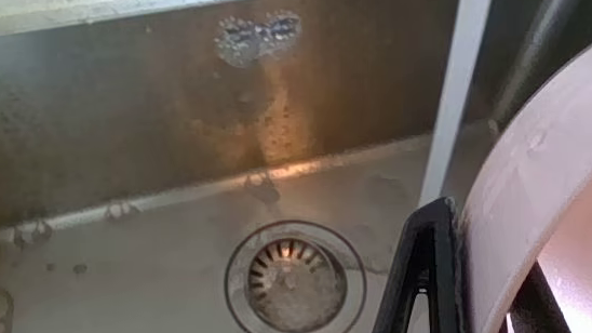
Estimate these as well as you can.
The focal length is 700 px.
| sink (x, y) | (18, 215) |
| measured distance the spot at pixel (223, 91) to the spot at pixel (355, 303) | 8 inches. |
